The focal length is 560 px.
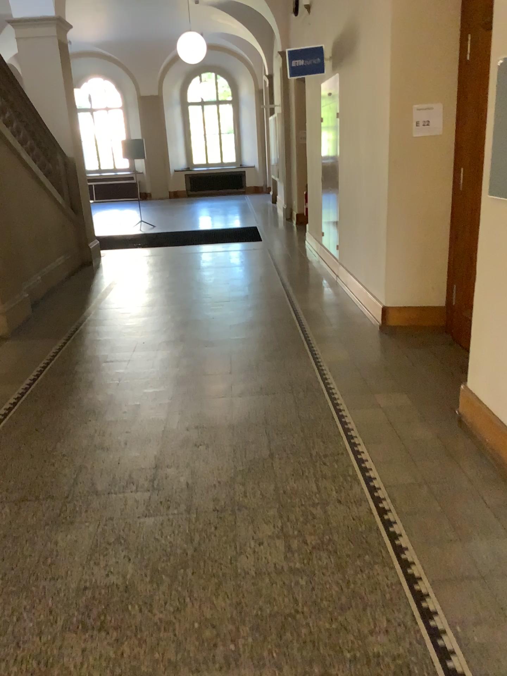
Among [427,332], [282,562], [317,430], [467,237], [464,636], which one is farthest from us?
[427,332]

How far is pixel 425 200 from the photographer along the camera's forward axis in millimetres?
4367

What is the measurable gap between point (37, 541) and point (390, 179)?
349cm

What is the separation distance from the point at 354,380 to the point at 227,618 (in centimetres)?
212

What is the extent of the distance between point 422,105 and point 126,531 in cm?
356

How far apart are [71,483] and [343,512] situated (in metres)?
1.34

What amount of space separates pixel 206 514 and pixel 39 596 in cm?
73

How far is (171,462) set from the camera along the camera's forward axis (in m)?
2.93

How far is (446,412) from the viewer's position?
329 centimetres

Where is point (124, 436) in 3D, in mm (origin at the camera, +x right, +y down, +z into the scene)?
(-738, 605, 3232)

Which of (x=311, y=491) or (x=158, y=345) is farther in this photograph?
(x=158, y=345)

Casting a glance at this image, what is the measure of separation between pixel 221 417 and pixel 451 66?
9.84ft

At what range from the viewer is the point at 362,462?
2.83 meters

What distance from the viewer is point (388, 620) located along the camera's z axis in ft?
6.18

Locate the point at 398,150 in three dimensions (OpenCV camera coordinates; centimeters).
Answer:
(112, -138, 430)

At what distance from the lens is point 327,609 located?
76.4 inches

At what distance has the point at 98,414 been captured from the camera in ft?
11.5

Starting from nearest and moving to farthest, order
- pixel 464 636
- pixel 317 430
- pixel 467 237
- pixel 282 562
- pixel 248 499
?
pixel 464 636, pixel 282 562, pixel 248 499, pixel 317 430, pixel 467 237

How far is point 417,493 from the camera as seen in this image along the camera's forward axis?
8.35 ft

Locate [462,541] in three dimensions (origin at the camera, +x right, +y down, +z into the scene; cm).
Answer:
(83, 84, 223)

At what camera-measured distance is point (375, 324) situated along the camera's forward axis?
482 cm

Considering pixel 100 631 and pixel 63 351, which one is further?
pixel 63 351

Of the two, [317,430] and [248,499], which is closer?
[248,499]
